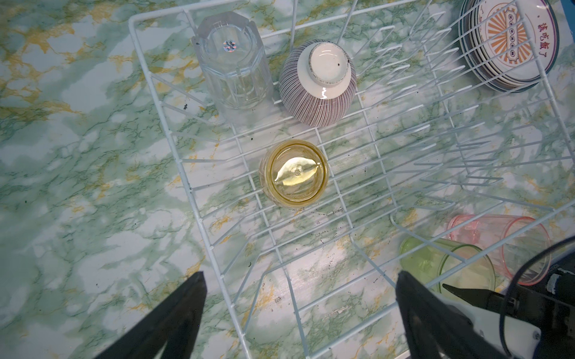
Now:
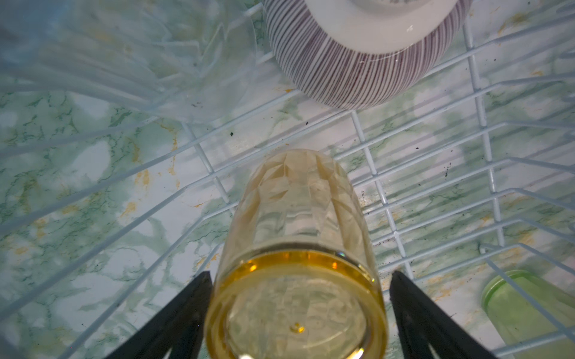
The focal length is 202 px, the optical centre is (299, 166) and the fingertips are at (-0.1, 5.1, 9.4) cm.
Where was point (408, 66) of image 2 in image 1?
[335, 106]
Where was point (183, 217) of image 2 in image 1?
[211, 188]
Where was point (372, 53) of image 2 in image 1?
[322, 98]
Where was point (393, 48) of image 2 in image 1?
[329, 98]
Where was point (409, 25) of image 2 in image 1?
[333, 91]
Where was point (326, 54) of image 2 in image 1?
[306, 98]
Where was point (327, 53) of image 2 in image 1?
[306, 98]
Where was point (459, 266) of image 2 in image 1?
[381, 231]
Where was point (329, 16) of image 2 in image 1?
[307, 85]
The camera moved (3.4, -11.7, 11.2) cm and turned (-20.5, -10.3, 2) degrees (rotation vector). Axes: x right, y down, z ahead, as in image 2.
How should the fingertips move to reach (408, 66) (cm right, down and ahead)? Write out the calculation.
Same point in image 1: (335, 106)
Lens distortion: small, but non-square pixels can throw off triangulation
Estimated depth ≈ 9.6 cm
Right of the camera ≈ 5.1 cm
Down from the camera ≈ -4.4 cm
Offset = (right, down, depth) - fingertips = (5.1, -4.4, 9.6) - (-0.1, 5.1, 9.4) = (5.2, -9.5, 0.2) cm
Between the fingers? no
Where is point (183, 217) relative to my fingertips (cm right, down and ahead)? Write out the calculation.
Same point in image 1: (211, 188)
Lens distortion: small
With the camera's turn undone = (211, 188) rotated by (20.5, 10.3, -2) degrees = (250, 118)
Disparity in y = 118 - 217 = -99 px
Pixels from centre = 118 - 166 = -48 px
Depth = (focal length · move down - pixels from centre · move ahead) / disparity = (202 · (-11.7) - (-48) · 11.2) / (-99) = (-2363.4 - (-537.6)) / (-99) = -1825.8 / (-99) = 18.4 cm
Right of the camera ≈ -10.7 cm
Down from the camera ≈ 4.4 cm
Offset = (right, down, depth) - fingertips = (-10.7, 4.4, 18.4) - (-0.1, 5.1, 9.4) = (-10.6, -0.7, 9.0) cm
Between the fingers? no
